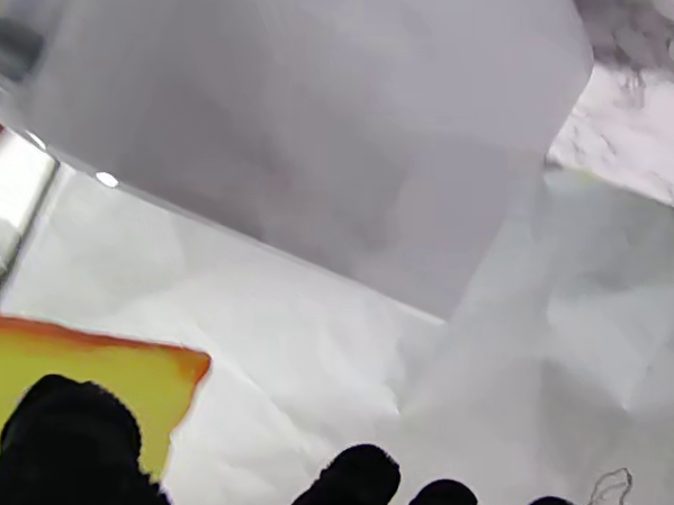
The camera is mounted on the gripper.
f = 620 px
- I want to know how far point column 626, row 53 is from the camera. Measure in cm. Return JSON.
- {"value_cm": 30.5}
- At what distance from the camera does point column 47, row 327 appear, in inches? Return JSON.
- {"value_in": 9.9}
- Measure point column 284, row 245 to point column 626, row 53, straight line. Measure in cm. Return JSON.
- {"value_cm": 21.8}
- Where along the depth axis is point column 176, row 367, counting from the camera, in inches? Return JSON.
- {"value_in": 10.8}
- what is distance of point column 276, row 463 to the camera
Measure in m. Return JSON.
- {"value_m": 0.926}
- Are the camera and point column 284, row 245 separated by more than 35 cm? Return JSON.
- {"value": false}
